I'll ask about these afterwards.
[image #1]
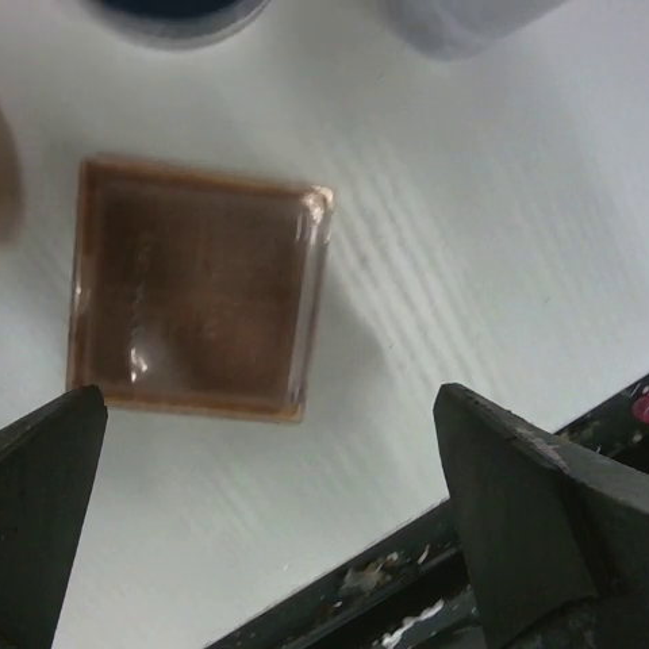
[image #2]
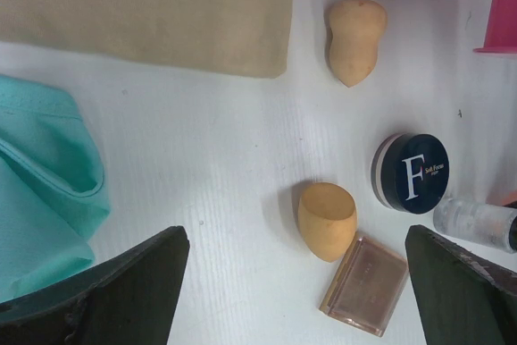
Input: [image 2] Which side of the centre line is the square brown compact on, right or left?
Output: Right
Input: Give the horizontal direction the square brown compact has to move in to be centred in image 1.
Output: Right
